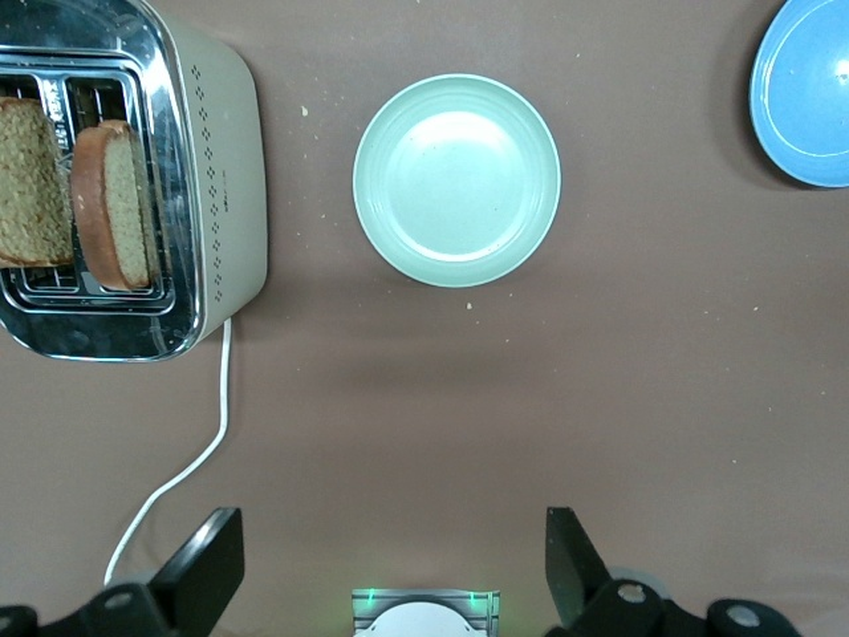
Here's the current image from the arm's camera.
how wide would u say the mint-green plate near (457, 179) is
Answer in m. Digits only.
0.201
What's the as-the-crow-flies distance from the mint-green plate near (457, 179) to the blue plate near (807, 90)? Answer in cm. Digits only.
33.6
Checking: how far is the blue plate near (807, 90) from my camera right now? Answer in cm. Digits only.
47.7
